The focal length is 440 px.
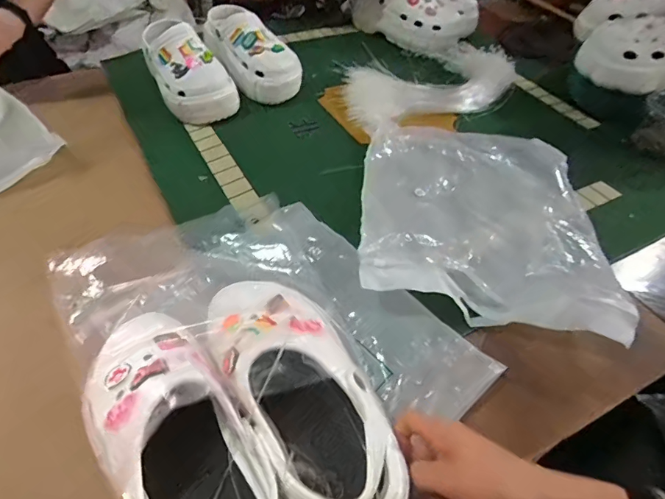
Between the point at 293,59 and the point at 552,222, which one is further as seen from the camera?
the point at 293,59

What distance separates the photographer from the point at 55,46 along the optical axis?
209.5 centimetres

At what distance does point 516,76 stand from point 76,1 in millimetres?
2194

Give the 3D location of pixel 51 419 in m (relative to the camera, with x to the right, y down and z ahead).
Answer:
(-0.322, 0.194, 0.488)

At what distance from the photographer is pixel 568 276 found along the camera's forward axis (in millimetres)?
511

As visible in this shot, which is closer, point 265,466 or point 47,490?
point 265,466

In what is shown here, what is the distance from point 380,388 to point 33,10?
3.342 feet

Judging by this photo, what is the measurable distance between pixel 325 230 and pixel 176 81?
14.82 inches

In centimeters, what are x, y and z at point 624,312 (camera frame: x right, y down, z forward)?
(30.8, 6.7, 47.2)

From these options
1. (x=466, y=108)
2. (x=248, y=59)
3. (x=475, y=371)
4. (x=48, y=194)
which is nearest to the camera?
(x=475, y=371)

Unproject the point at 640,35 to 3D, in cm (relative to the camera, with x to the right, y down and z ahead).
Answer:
(53.7, -37.4, 78.2)

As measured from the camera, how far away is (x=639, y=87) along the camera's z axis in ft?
2.791

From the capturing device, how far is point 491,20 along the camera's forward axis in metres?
1.271

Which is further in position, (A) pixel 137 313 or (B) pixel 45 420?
(B) pixel 45 420

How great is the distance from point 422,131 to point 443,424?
20.29 inches

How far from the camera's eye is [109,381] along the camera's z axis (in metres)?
0.342

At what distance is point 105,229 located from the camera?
55.7 centimetres

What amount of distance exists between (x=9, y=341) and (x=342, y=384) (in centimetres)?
40.8

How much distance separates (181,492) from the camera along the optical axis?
0.305 m

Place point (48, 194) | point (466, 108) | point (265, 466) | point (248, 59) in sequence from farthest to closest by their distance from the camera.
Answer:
point (466, 108), point (248, 59), point (48, 194), point (265, 466)

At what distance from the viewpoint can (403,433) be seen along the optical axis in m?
0.367

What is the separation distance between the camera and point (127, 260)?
47.9cm

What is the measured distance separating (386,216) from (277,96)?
321 millimetres
